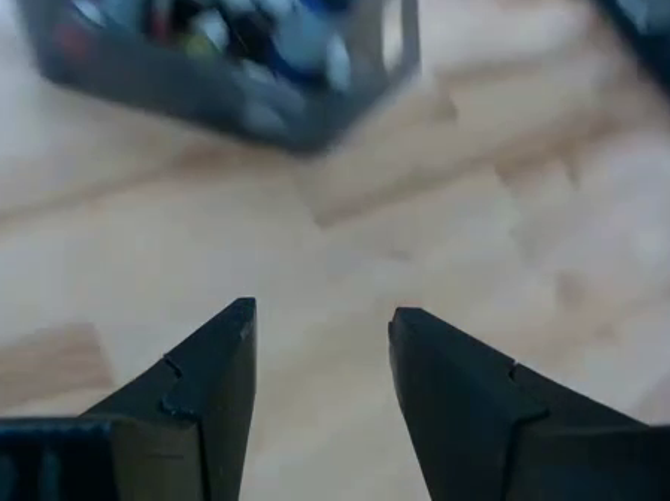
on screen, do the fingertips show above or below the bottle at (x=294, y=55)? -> In the photo, the fingertips are below the bottle at (x=294, y=55).
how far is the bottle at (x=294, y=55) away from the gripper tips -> I estimate 205 mm.
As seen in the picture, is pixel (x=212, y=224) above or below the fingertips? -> Pixel (x=212, y=224) appears above the fingertips in the picture.
